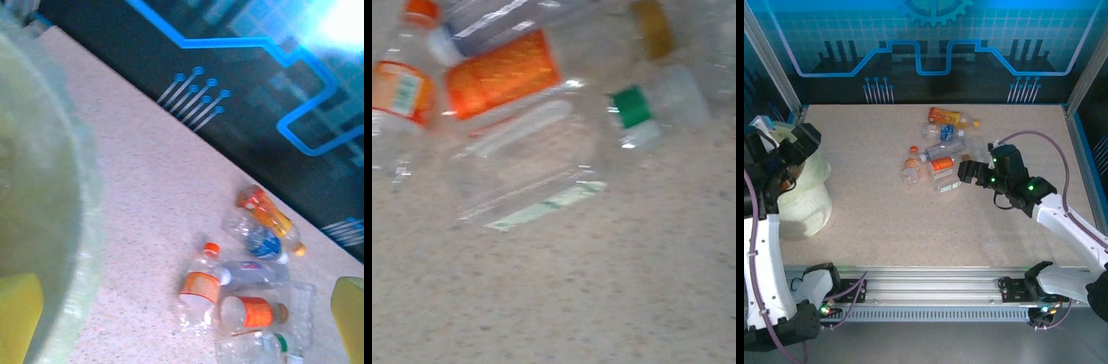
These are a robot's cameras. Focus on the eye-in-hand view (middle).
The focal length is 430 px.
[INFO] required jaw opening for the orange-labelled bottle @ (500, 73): 4.4 cm
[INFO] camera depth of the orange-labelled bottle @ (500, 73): 27.5 cm
